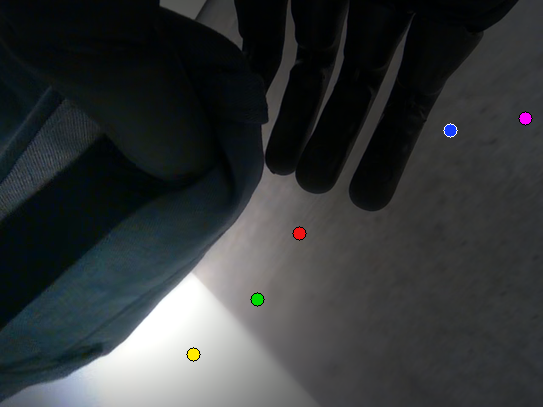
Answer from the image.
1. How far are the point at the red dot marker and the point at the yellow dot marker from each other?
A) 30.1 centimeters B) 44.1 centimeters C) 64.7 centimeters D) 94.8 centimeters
A
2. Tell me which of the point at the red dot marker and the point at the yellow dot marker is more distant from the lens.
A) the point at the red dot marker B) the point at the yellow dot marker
A
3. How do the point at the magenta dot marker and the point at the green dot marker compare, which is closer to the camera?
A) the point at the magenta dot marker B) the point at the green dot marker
A
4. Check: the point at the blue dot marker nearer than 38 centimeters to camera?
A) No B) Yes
A
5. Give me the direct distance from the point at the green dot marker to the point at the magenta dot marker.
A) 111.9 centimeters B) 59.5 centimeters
B
